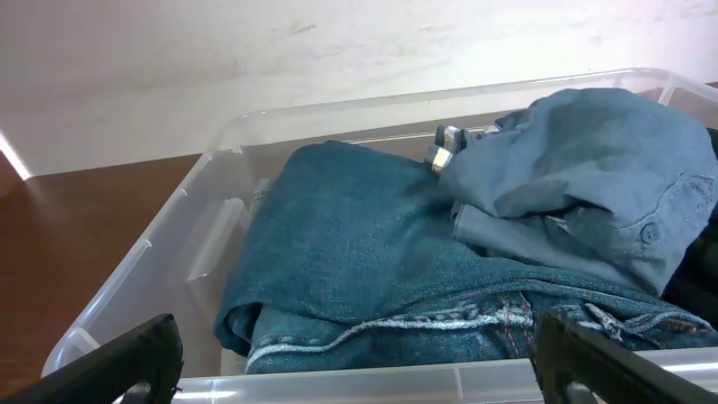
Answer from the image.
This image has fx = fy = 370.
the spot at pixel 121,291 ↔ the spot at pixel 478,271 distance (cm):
18
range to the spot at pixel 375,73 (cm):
57
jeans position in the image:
359,258
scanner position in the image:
Can't see any scanner
